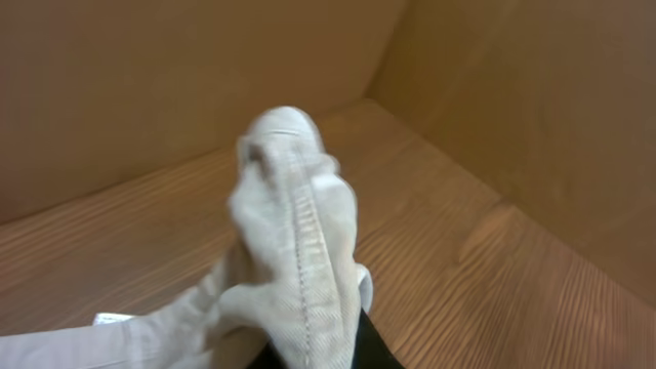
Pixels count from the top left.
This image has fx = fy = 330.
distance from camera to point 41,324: 29.4 cm
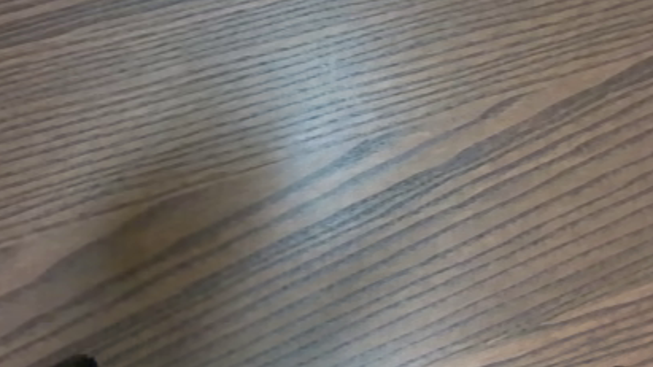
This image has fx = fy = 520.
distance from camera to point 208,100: 24.1 cm
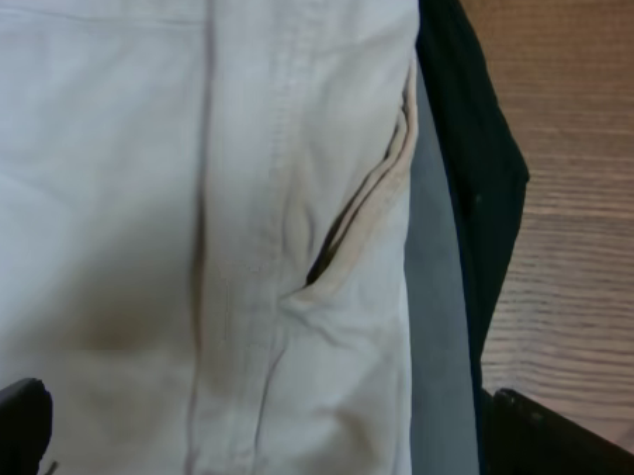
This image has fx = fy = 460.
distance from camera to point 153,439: 15.3 cm
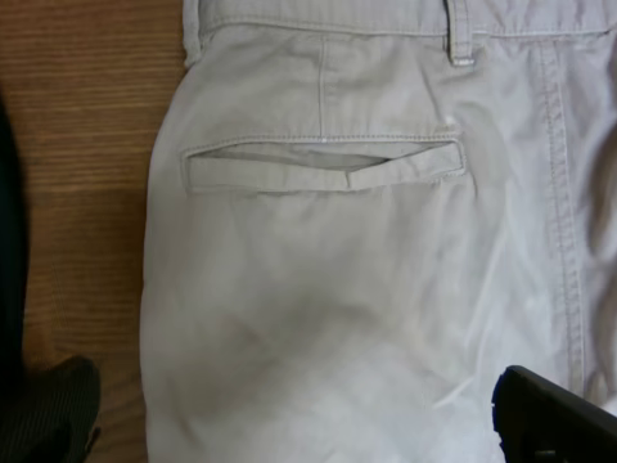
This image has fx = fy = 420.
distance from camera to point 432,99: 23.4 cm
